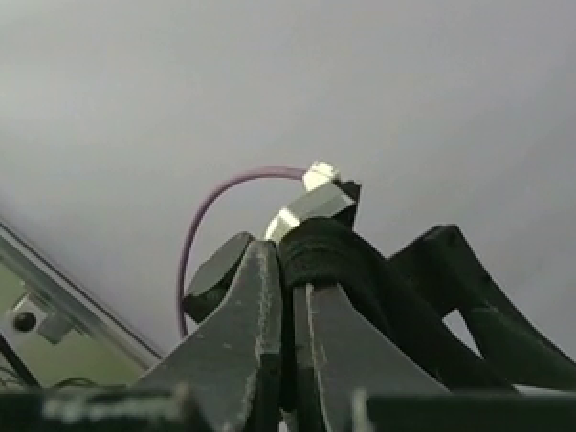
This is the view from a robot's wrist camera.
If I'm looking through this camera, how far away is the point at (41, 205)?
84.7 cm from the camera.
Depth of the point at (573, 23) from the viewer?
The point at (573, 23) sits about 75.2 cm away.
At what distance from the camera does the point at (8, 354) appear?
75.0 cm from the camera.
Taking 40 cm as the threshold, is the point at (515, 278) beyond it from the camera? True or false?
true
